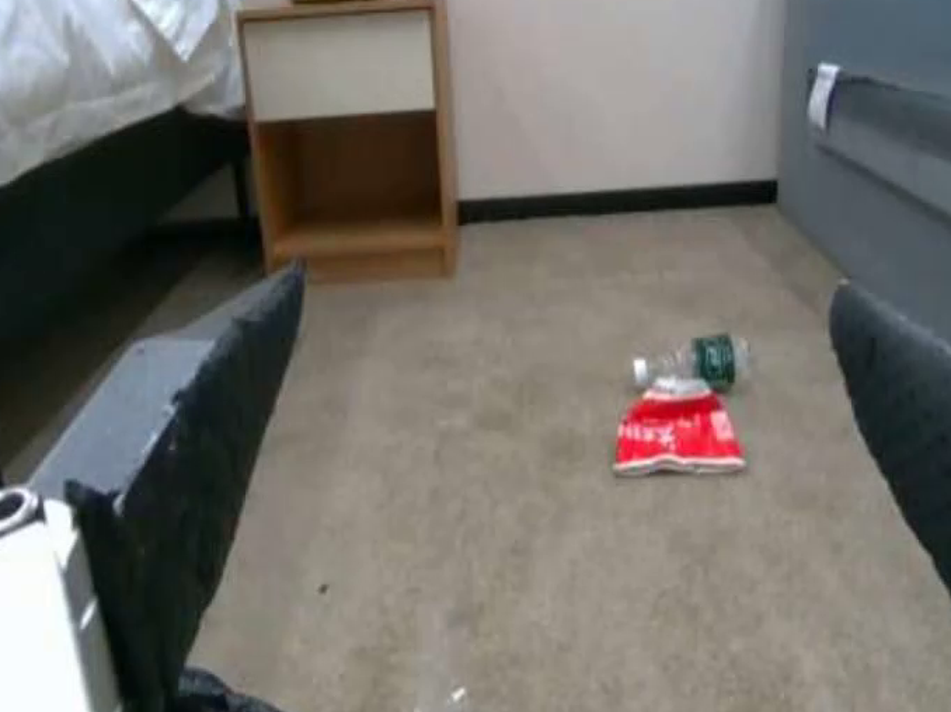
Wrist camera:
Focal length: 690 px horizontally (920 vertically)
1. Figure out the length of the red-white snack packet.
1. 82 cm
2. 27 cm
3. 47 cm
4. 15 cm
4. 15 cm
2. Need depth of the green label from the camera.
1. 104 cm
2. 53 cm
1. 104 cm
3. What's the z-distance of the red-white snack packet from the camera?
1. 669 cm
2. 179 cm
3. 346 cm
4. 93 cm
4. 93 cm
